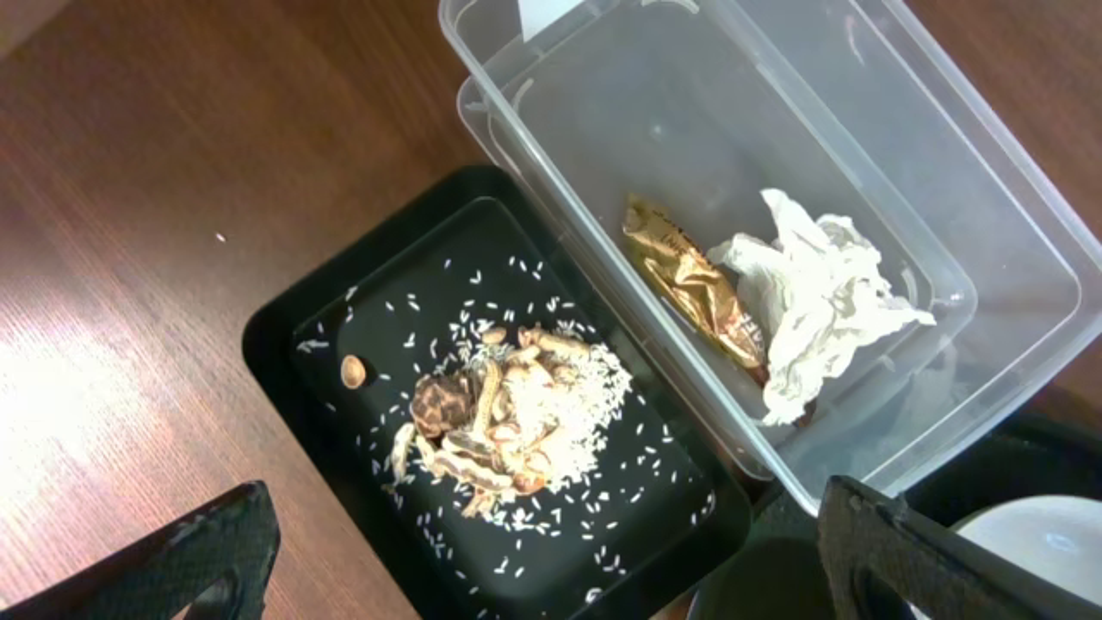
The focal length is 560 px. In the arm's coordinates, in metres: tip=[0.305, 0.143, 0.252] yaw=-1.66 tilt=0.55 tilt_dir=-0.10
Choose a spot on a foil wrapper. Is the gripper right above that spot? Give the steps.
Foil wrapper: at (675, 267)
Spot straight below the gripper: (549, 406)
Gap right in the image ≈ 0.075 m
Gap up in the image ≈ 0.083 m
Image right, in the arm's axes = (cos(yaw), sin(yaw)) = (cos(-1.66), sin(-1.66)) = (-0.089, -0.996)
Image up, in the arm's axes = (-sin(yaw), cos(yaw)) = (0.996, -0.089)
Move = gap right × image right + gap up × image up = 0.075 × (-0.089, -0.996) + 0.083 × (0.996, -0.089) = (0.076, -0.082) m
Goal = tip + move = (0.305, 0.143) + (0.076, -0.082) = (0.381, 0.061) m
Length of the move = √(0.076² + (-0.082)²) = 0.112 m
Lined up (within 0.02 m)? 0.112 ≥ 0.02, so no
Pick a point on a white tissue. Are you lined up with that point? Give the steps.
White tissue: at (823, 307)
Spot straight below the gripper: (549, 406)
Gap right in the image ≈ 0.153 m
Gap up in the image ≈ 0.058 m
Image right, in the arm's axes = (cos(yaw), sin(yaw)) = (cos(-1.66), sin(-1.66)) = (-0.089, -0.996)
Image up, in the arm's axes = (-sin(yaw), cos(yaw)) = (0.996, -0.089)
Move = gap right × image right + gap up × image up = 0.153 × (-0.089, -0.996) + 0.058 × (0.996, -0.089) = (0.044, -0.158) m
Goal = tip + move = (0.305, 0.143) + (0.044, -0.158) = (0.349, -0.015) m
Length of the move = √(0.044² + (-0.158)²) = 0.164 m
Lined up (within 0.02 m)? 0.164 ≥ 0.02, so no
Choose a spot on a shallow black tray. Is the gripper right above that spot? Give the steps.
Shallow black tray: at (460, 238)
Spot straight below the gripper: (549, 406)
Gap right in the image ≈ -0.058 m
Gap up in the image ≈ 0.106 m
Image right, in the arm's axes = (cos(yaw), sin(yaw)) = (cos(-1.66), sin(-1.66)) = (-0.089, -0.996)
Image up, in the arm's axes = (-sin(yaw), cos(yaw)) = (0.996, -0.089)
Move = gap right × image right + gap up × image up = -0.058 × (-0.089, -0.996) + 0.106 × (0.996, -0.089) = (0.111, 0.048) m
Goal = tip + move = (0.305, 0.143) + (0.111, 0.048) = (0.416, 0.191) m
Length of the move = √(0.111² + 0.048²) = 0.121 m
Lined up (within 0.02 m)? 0.121 ≥ 0.02, so no
